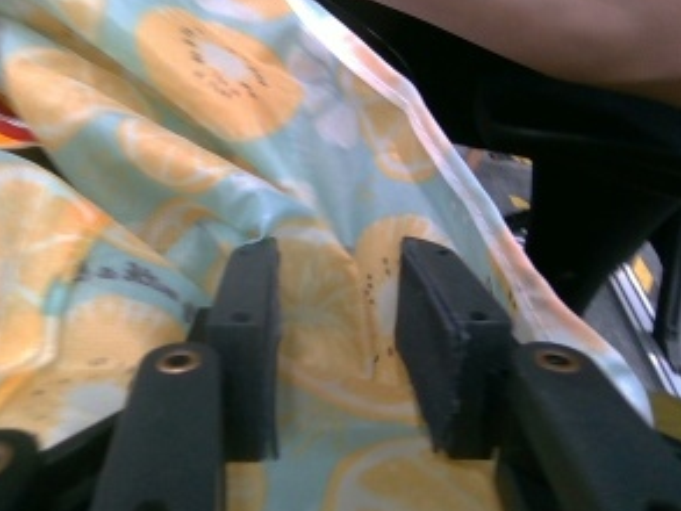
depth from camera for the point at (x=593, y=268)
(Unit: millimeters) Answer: approx. 407 mm
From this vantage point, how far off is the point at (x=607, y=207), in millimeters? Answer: approx. 366 mm
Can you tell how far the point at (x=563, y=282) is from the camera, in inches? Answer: approx. 17 in
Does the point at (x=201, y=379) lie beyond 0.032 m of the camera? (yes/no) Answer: yes
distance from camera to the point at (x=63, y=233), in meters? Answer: approx. 0.12 m
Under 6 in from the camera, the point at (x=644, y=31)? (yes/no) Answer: no
